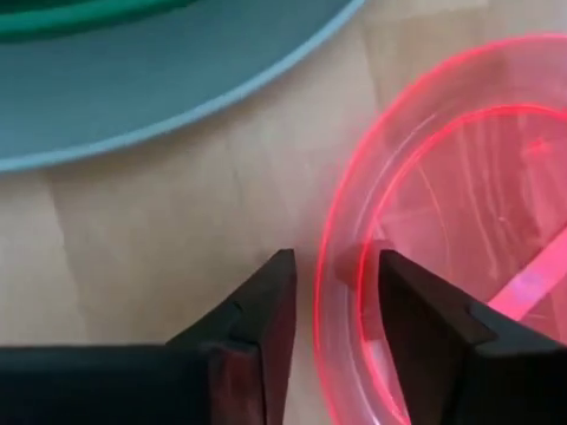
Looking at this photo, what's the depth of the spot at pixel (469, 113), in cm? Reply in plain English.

Seen from the camera, the spot at pixel (469, 113) lies at a depth of 12.3 centimetres.

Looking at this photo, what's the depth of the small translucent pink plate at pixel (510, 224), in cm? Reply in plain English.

Seen from the camera, the small translucent pink plate at pixel (510, 224) lies at a depth of 12.6 centimetres.

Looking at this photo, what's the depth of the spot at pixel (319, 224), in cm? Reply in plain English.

Seen from the camera, the spot at pixel (319, 224) lies at a depth of 11.4 centimetres.

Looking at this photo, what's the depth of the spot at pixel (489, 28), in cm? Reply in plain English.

Seen from the camera, the spot at pixel (489, 28) lies at a depth of 12.4 centimetres.

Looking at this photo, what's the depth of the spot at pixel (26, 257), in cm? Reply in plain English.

Seen from the camera, the spot at pixel (26, 257) lies at a depth of 10.0 centimetres.

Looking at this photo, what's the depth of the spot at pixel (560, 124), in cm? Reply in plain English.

Seen from the camera, the spot at pixel (560, 124) lies at a depth of 12.9 centimetres.

